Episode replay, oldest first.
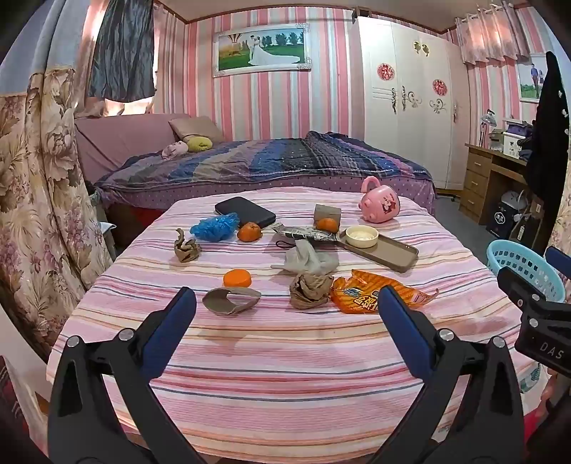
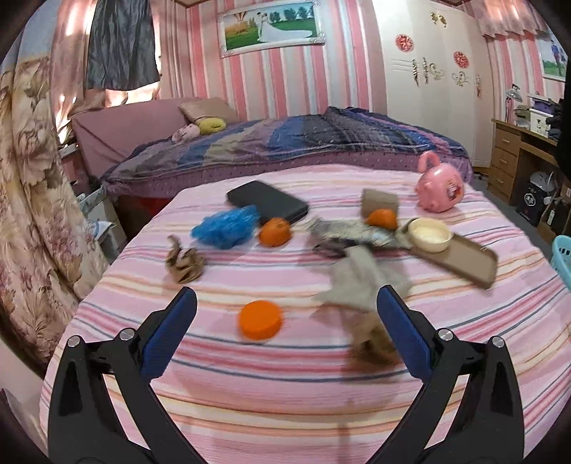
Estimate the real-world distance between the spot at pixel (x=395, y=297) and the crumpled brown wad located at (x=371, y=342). About 5.3 centimeters
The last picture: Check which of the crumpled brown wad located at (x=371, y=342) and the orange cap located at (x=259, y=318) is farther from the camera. The orange cap
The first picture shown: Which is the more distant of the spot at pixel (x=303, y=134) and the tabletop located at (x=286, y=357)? The spot at pixel (x=303, y=134)
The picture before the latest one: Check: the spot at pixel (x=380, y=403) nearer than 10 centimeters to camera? No
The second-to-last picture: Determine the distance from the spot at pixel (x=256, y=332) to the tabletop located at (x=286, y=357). About 4.6 centimeters
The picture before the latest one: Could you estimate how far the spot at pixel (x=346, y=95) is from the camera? About 248.2 centimeters
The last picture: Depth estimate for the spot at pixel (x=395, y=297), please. About 9.3 centimeters
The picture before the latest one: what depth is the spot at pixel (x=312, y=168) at About 102.2 centimeters
